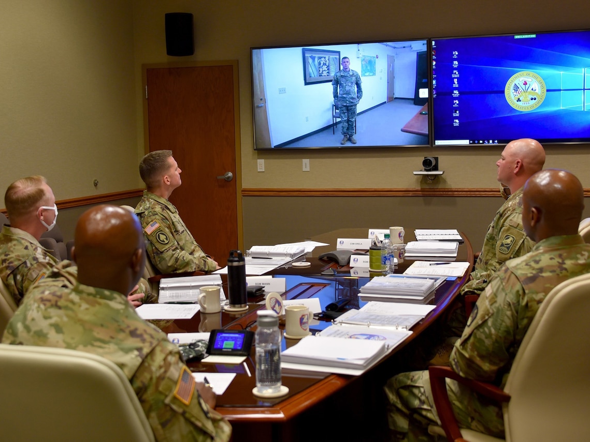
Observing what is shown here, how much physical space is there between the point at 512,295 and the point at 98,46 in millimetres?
4985

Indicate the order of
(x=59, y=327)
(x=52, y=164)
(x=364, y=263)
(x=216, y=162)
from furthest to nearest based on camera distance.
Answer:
(x=216, y=162) > (x=52, y=164) > (x=364, y=263) > (x=59, y=327)

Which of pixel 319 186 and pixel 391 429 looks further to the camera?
pixel 319 186

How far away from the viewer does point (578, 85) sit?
5.20 meters

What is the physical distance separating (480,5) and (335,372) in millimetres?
4535

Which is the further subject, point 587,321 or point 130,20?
point 130,20

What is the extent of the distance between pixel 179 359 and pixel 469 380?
2.91 feet

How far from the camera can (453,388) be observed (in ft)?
6.46

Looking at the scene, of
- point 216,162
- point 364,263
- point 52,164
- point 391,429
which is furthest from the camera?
point 216,162

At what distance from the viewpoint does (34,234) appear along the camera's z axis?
2.73 meters

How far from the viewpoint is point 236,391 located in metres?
1.63

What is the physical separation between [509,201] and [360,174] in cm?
276

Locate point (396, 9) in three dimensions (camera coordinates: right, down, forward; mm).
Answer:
(885, -1857, 5608)

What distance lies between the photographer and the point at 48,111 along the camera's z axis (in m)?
5.11

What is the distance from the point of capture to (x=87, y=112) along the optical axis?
18.5 feet

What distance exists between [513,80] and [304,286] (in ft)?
11.1

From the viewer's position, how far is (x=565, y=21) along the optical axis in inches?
207

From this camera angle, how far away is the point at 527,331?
1749mm

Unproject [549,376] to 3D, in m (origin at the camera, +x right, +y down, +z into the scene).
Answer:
(0.69, 0.42, 1.74)

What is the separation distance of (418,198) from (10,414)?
480 cm

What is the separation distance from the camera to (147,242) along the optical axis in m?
3.35

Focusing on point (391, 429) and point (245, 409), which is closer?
point (245, 409)

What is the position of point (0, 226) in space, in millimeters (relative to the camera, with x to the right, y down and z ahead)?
(-1909, 35, 4177)
